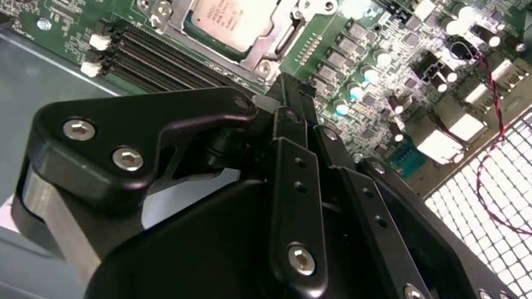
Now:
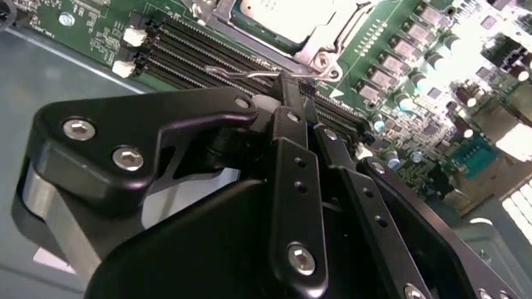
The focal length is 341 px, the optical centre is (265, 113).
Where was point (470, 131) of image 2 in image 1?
[400, 136]
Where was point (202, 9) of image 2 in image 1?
[160, 20]
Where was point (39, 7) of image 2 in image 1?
[20, 13]
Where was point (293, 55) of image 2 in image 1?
[239, 62]
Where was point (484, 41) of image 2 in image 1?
[409, 55]
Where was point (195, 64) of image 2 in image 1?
[156, 68]
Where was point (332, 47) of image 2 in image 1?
[274, 56]
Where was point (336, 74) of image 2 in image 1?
hidden
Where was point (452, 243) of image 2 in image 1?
on the gripper
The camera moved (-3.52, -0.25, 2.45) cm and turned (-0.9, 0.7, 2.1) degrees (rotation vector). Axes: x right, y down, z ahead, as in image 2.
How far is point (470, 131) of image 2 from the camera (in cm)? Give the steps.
Same point in image 1: (400, 136)
Lens distortion: small
Corrected for the turn = (400, 136) rotated by (0.9, -0.7, -2.1) degrees = (396, 126)
Parallax in x = 396 - 470 = -74 px
Pixels from centre = 396 - 265 = 131 px
Depth = (focal length * move right - pixels from centre * move ahead) / parallax = (341 * (-3.52) - 131 * 2.45) / (-74) = (-1200.32 - 320.95) / (-74) = -1521.27 / (-74) = 20.6 cm
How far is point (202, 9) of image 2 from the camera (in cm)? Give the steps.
Same point in image 1: (160, 20)
Lens distortion: small
Corrected for the turn = (160, 20) rotated by (0.9, -0.7, -2.1) degrees = (151, 18)
Parallax in x = 151 - 202 = -51 px
Pixels from centre = 151 - 265 = -114 px
Depth = (focal length * move right - pixels from centre * move ahead) / parallax = (341 * (-3.52) - (-114) * 2.45) / (-51) = (-1200.32 - (-279.3)) / (-51) = -921.02 / (-51) = 18.1 cm
